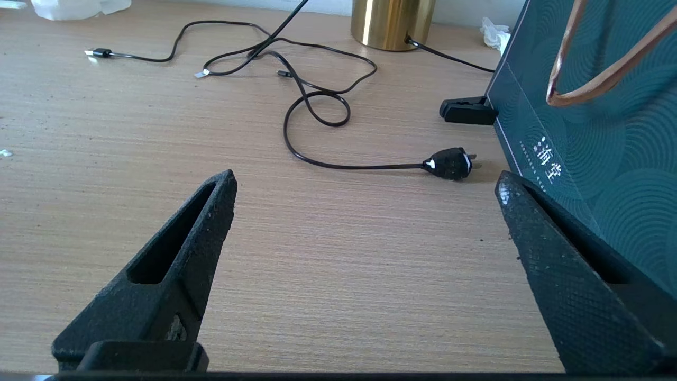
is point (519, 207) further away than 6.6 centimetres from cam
yes
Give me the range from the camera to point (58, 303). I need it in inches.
about 9.0 inches
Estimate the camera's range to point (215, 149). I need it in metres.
about 0.336 metres
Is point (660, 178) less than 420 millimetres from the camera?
yes
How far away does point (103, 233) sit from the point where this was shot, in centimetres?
about 26.7 centimetres
